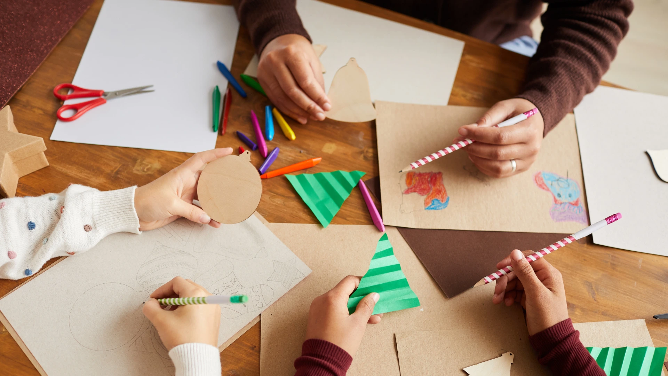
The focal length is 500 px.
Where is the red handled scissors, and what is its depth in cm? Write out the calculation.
Location: (87, 94)
Opposite edges: (56, 111), (153, 90)
Span in pixels = √((153 - 56)² + (111 - 90)²) = 99 px
Real span ≈ 13.2 cm
Depth = focal length · real span / span in pixels = 500 · 13.2 / 99 = 66.7 cm
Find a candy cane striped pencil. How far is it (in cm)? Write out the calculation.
Location: (553, 247)
Opposite edges: (473, 286), (621, 214)
Span in pixels = √((621 - 473)² + (286 - 214)²) = 165 px
Real span ≈ 19.3 cm
Depth = focal length · real span / span in pixels = 500 · 19.3 / 165 = 58.5 cm
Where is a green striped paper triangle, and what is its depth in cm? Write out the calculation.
Location: (384, 282)
Opposite edges: (383, 234), (387, 311)
Span in pixels = √((387 - 383)² + (311 - 234)²) = 77 px
Real span ≈ 8.7 cm
Depth = focal length · real span / span in pixels = 500 · 8.7 / 77 = 56.5 cm
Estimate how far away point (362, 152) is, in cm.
67.0
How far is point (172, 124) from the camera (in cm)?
65.8
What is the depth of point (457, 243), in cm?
61.7
